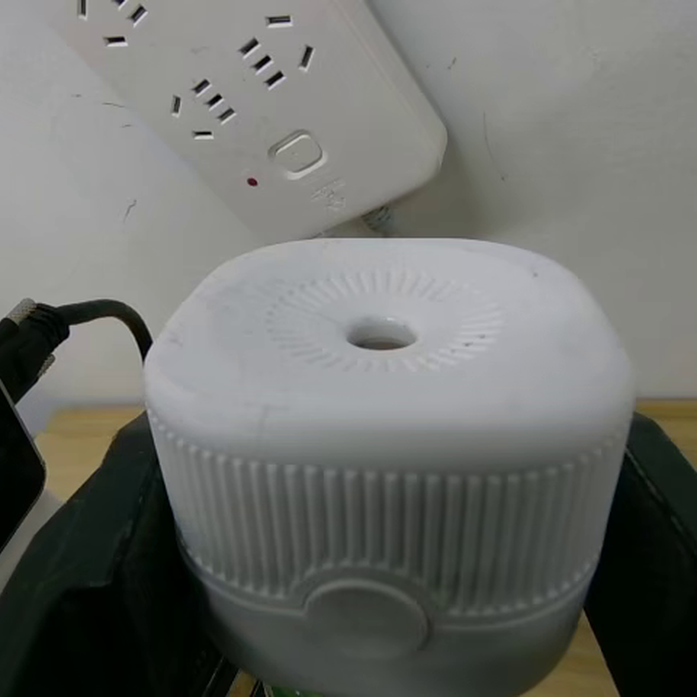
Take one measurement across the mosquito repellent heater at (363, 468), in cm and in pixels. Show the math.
Physical span: about 5.0 cm
Edge pixels: (163, 468), (619, 468)
Span in the image = 619 - 163 = 456 px
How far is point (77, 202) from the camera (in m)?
0.320
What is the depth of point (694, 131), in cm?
19.1
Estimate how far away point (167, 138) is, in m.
0.207
